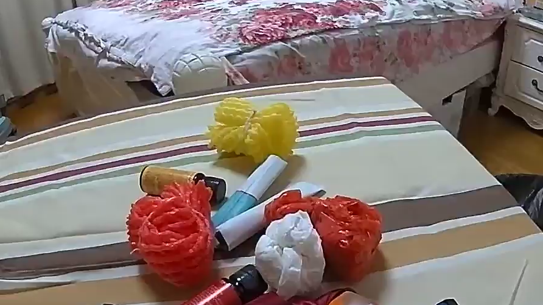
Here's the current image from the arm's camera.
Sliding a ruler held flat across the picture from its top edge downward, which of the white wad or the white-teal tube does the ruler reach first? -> the white-teal tube
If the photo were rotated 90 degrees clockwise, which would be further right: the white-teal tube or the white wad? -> the white-teal tube
